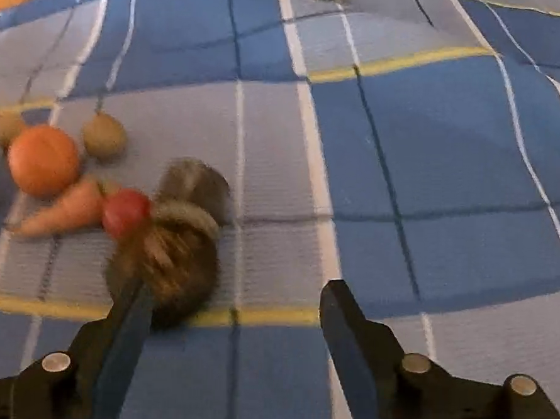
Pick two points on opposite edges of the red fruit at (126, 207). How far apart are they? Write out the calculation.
Real span: about 2.5 cm
Opposite edges: (102, 225), (146, 194)
Span in the image = sqrt((146 - 102)^2 + (225 - 194)^2) = 54 px
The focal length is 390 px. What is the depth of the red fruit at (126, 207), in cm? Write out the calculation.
Depth = focal length * real span / span in the image = 390 * 2.5 / 54 = 18.1 cm
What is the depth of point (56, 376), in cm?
6.5
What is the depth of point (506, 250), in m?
0.150
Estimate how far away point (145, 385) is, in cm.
13.5
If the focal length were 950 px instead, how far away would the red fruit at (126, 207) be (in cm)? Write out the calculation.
Depth = focal length * real span / span in the image = 950 * 2.5 / 54 = 44.0 cm
